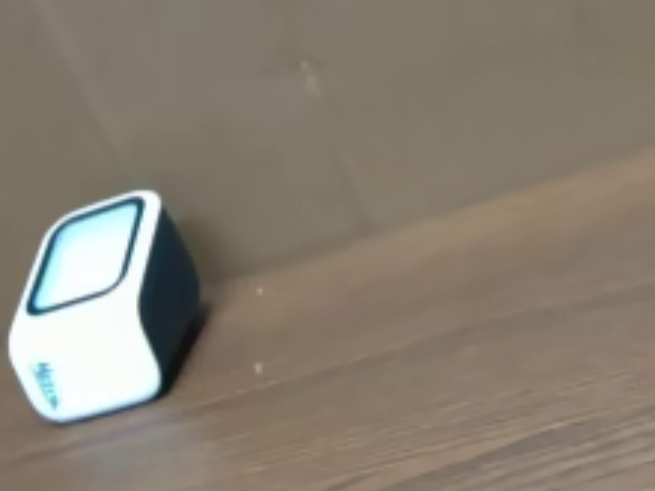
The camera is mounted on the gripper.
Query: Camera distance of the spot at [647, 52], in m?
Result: Roughly 0.569 m
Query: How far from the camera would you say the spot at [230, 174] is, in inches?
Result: Roughly 26.4 in
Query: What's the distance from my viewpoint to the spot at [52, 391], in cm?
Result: Roughly 58.7 cm
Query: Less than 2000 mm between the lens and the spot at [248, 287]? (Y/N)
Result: Y
